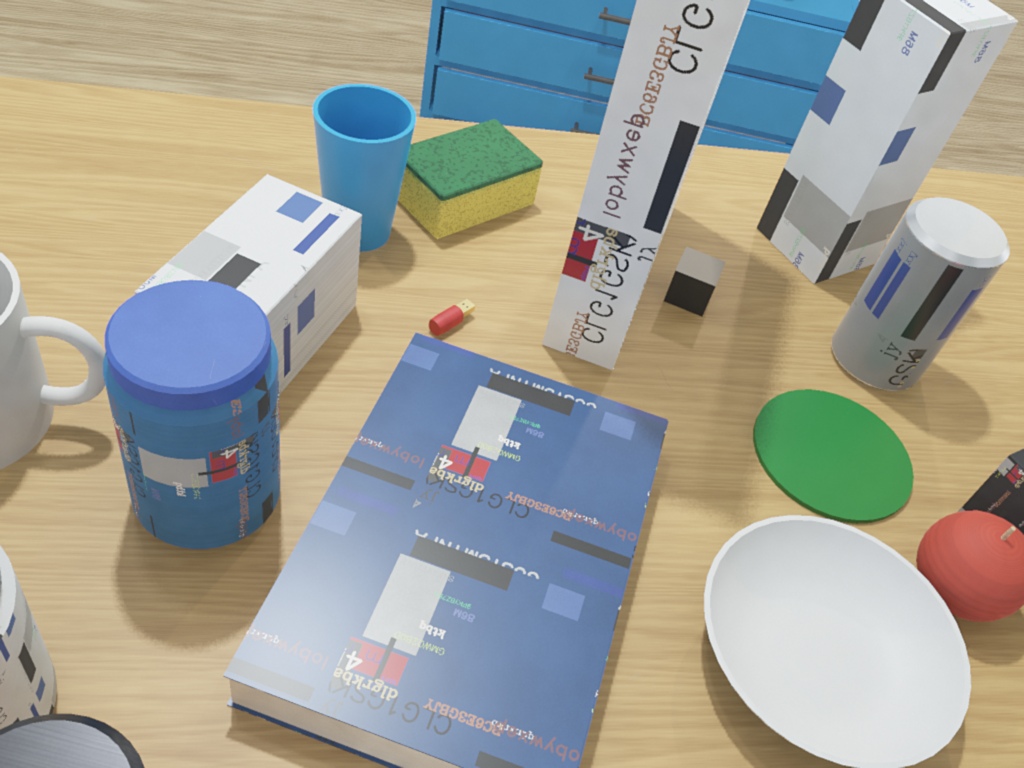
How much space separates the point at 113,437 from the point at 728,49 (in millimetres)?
385

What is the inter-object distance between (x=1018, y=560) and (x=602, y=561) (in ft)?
0.739

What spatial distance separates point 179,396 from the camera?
0.407 metres

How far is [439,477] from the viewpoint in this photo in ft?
1.685

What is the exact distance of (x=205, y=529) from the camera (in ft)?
1.569

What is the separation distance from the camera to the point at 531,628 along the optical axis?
46.4 cm

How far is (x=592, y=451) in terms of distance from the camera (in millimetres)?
543

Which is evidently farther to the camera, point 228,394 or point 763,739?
point 763,739

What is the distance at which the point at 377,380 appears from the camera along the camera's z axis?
59.4cm

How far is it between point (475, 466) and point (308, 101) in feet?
6.648

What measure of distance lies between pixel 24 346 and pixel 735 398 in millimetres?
424

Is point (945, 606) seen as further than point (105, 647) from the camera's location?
Yes

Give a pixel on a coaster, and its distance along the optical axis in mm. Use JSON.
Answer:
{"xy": [833, 456], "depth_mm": 610}

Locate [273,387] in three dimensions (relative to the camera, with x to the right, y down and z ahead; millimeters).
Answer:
(-111, 2, 445)

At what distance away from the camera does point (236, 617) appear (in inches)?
18.75

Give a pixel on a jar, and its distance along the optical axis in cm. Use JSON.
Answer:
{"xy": [195, 411], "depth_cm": 41.8}

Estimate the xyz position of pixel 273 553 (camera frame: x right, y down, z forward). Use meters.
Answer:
(-0.125, 0.089, 0.503)

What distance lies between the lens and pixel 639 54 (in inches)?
18.84

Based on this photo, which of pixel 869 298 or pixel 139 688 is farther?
pixel 869 298
